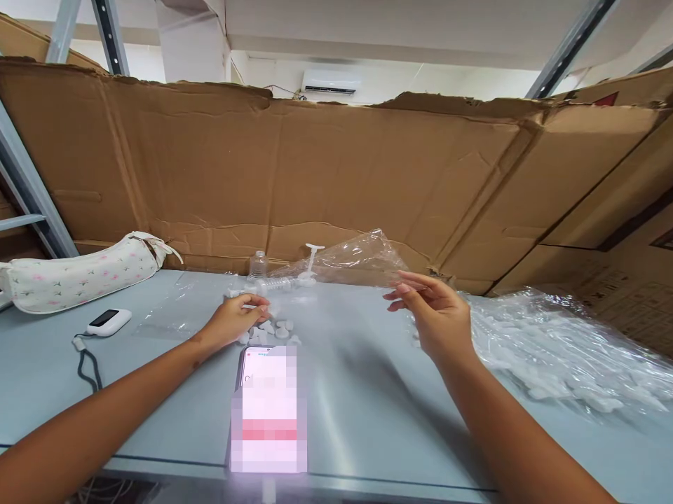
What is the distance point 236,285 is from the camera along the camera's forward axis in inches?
18.00

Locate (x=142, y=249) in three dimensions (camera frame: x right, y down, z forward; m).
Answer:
(-0.387, -0.006, 0.357)

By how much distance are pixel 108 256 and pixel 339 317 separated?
18.25 inches

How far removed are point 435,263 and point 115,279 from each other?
2.266 feet

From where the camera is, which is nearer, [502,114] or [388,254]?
[388,254]

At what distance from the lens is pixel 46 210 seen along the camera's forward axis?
29.2cm

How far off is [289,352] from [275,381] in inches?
2.27

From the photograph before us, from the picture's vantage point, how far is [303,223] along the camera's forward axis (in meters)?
0.502

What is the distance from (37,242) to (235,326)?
0.562 metres

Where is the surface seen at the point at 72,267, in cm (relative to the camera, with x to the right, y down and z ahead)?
(-42.4, 3.4, 25.2)

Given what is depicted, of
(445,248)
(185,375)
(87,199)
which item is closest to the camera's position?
(185,375)

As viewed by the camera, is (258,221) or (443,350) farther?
(258,221)

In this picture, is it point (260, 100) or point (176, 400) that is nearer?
point (176, 400)

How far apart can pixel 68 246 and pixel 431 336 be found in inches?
28.04

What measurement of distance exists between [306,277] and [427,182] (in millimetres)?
350

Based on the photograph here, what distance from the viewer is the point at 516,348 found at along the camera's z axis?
459mm

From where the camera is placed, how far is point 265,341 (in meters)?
0.335

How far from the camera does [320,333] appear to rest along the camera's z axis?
405 millimetres

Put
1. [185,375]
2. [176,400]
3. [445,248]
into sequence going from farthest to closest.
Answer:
[445,248] → [176,400] → [185,375]

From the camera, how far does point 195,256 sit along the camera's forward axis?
0.463 metres

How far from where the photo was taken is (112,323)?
26.1 cm

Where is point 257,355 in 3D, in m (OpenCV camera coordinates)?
(-0.112, 0.201, 0.304)

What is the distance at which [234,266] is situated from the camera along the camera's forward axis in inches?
19.56
